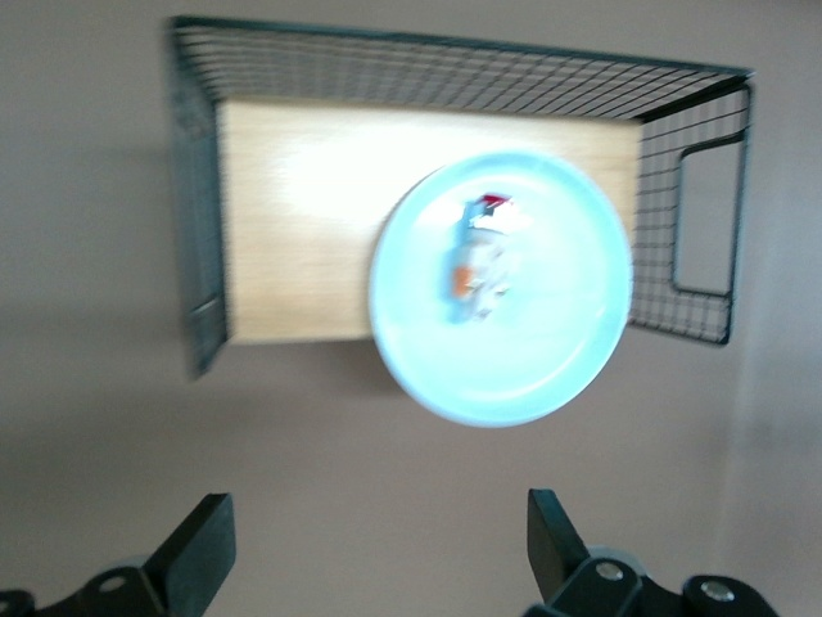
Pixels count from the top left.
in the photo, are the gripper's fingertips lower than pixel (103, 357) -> yes
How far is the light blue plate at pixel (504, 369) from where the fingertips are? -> roughly 8.1 inches
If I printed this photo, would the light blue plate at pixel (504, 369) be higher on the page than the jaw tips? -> yes
